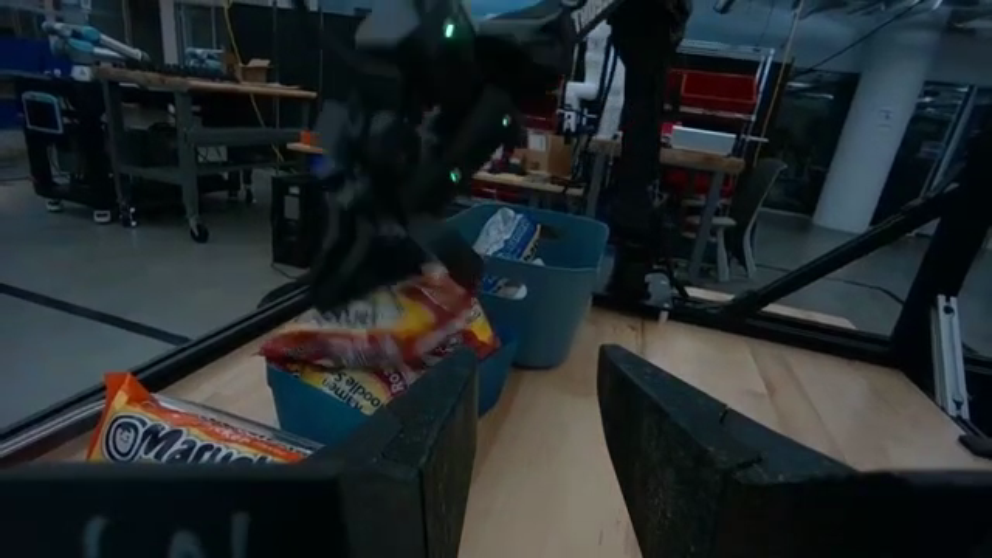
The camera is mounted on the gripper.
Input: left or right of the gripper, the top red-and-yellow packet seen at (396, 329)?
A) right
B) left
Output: B
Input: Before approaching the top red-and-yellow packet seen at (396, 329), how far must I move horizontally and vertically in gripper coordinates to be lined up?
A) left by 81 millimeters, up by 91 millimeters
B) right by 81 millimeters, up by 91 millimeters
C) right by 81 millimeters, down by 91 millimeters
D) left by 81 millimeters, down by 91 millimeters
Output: D
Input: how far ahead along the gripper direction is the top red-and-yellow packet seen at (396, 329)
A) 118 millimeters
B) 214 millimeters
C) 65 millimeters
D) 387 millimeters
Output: B
